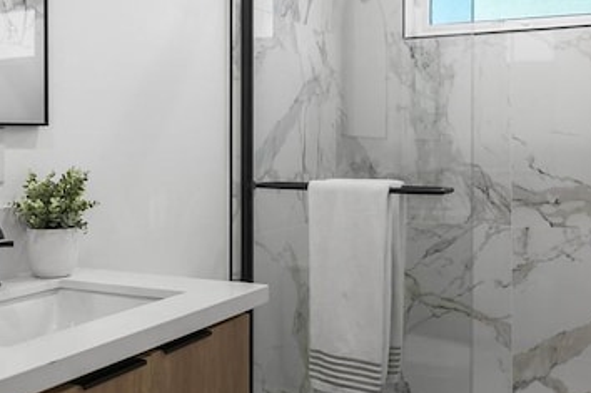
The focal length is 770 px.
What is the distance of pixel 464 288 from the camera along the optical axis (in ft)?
7.60

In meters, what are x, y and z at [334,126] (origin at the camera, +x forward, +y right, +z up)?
(2.38, 0.12, 0.22)

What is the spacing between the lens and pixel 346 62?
7.75 ft

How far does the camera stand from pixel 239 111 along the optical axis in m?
2.60

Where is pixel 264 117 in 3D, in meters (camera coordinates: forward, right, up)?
(2.56, -0.10, 0.26)

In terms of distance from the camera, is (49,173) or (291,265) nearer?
(49,173)

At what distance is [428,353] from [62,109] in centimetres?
128

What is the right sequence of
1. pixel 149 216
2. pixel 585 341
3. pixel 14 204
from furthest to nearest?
pixel 585 341 > pixel 149 216 > pixel 14 204

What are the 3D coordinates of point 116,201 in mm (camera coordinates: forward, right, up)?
(2002, -473, -13)

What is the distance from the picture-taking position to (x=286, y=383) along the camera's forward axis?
2.51m

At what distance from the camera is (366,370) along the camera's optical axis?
227cm

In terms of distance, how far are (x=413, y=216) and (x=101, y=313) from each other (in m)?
1.08

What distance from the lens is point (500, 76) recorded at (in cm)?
226

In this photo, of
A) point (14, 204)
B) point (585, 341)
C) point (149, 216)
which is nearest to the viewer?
point (14, 204)

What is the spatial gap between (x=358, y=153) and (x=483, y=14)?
21.4 inches

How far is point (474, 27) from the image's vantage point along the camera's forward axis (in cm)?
224

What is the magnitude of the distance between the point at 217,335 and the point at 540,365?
61.5 inches

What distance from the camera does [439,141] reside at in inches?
89.8

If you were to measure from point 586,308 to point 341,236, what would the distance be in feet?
2.87

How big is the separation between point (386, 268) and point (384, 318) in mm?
145

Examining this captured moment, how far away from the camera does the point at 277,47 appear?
8.26 feet

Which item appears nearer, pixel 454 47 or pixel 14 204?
pixel 14 204

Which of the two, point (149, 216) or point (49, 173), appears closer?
point (49, 173)
